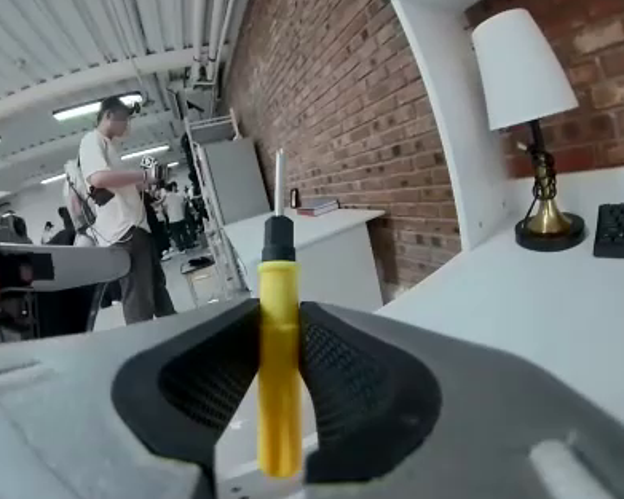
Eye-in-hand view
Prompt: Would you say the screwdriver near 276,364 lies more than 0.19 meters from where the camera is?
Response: nope

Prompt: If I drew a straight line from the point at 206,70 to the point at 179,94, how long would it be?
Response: approximately 0.809 meters

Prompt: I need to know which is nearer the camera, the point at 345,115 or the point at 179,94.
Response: the point at 345,115

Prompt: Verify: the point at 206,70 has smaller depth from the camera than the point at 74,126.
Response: yep

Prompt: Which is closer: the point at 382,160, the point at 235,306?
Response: the point at 235,306

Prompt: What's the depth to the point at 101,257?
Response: approximately 0.151 meters

